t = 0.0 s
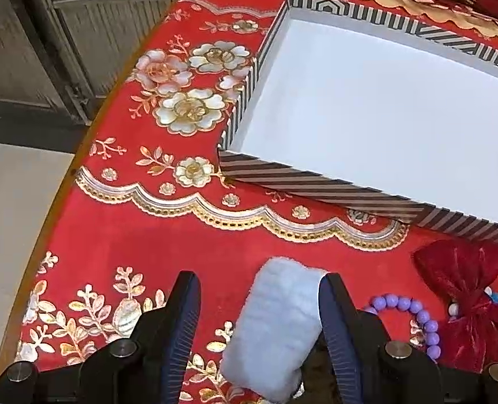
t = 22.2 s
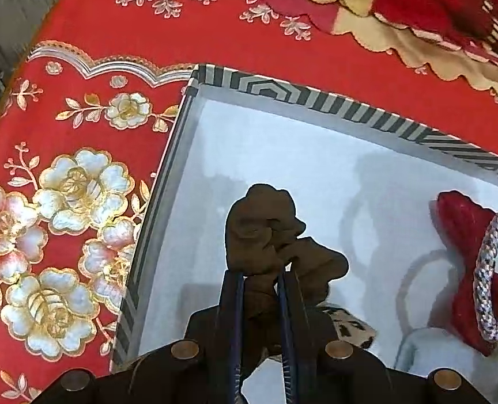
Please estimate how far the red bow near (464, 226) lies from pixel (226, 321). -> roughly 18.5 cm
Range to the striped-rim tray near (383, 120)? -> roughly 20.3 cm
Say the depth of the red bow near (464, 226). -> roughly 20.3 cm
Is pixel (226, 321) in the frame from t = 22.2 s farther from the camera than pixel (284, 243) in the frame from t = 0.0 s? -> no
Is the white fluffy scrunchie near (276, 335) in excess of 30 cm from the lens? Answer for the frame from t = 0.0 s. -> no
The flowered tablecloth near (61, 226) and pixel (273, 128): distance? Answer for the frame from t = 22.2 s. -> roughly 14.7 cm
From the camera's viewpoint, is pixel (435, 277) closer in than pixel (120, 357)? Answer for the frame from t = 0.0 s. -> no
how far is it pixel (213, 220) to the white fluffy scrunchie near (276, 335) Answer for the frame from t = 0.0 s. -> roughly 10.2 cm
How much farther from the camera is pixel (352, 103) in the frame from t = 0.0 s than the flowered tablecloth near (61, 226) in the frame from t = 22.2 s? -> 10.8 cm
